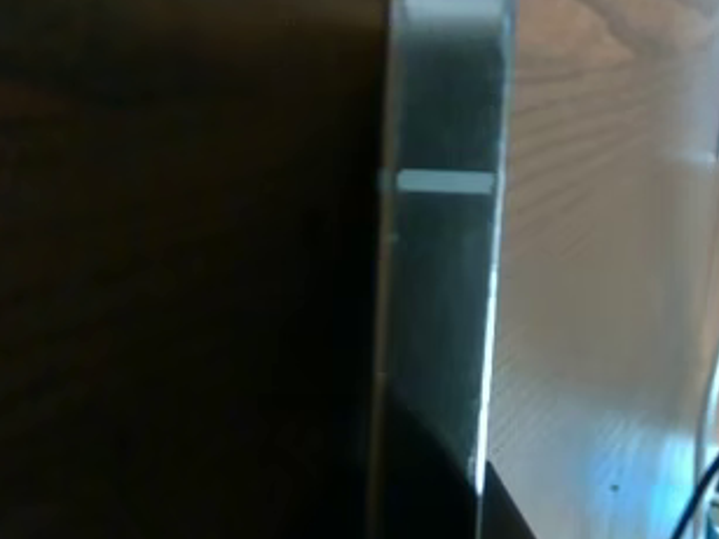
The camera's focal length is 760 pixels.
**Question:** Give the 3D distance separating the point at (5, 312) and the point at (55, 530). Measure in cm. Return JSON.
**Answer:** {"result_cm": 2.5}

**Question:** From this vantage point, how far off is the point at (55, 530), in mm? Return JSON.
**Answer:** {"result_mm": 81}

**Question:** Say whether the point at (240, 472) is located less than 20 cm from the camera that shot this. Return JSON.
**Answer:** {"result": true}

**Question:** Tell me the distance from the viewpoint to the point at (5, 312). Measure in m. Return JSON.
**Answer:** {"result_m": 0.071}

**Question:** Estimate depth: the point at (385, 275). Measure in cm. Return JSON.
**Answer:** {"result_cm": 6.6}

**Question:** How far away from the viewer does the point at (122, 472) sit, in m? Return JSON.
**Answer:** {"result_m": 0.087}

